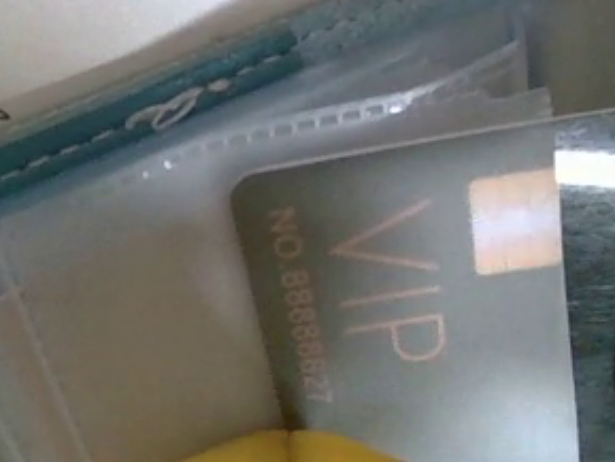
Question: how about the credit card seen at <413, 292>, is it farther than 5 centimeters from the camera
True or false?
Answer: True

Question: What distance is the surface at <499, 258> from the camera at (cm)?
Answer: 8.2

Question: What's the distance to the surface at <107, 380> from the camera position (cm)?
Answer: 8.3

Question: What distance separates the surface at <205, 167> from the camera (cm)?
Answer: 7.8

Question: the depth at the surface at <522, 94> (cm)?
Answer: 7.8

